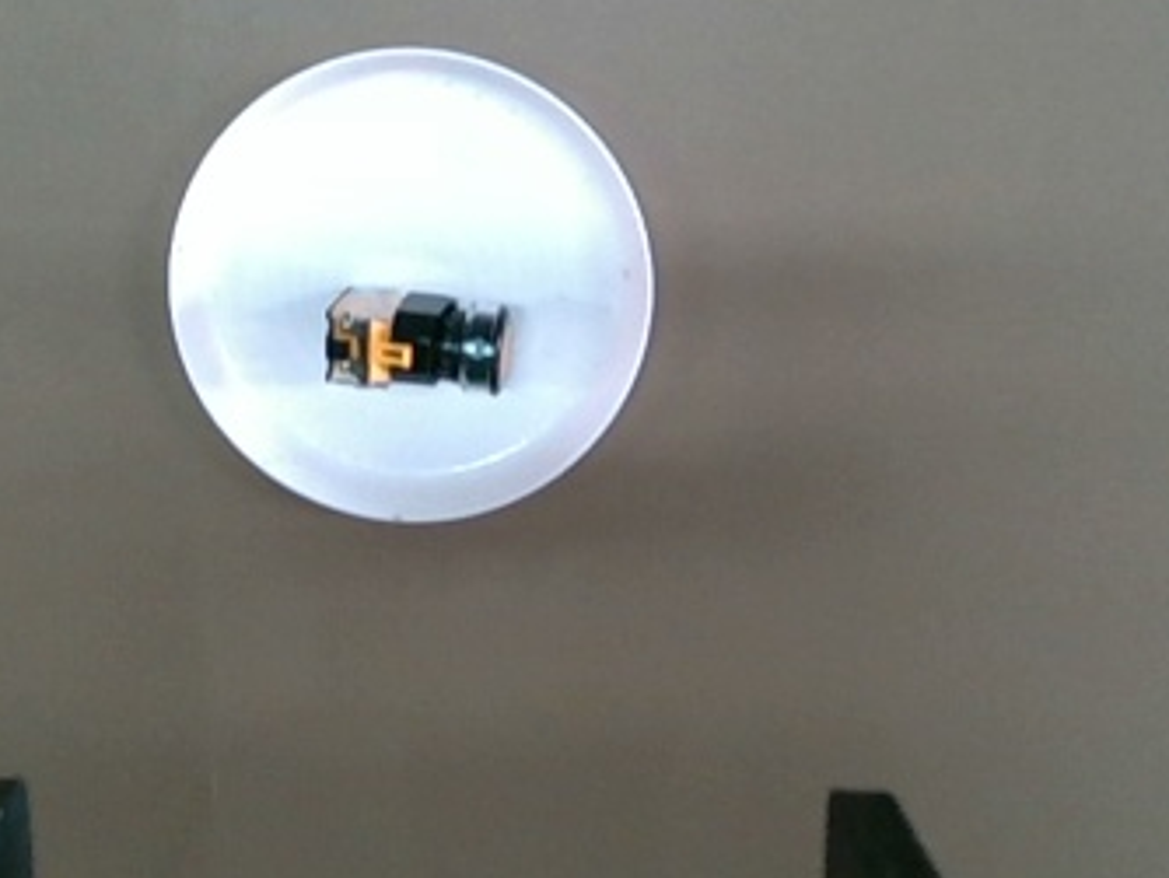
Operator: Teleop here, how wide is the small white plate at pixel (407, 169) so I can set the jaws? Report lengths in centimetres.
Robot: 18.6 centimetres
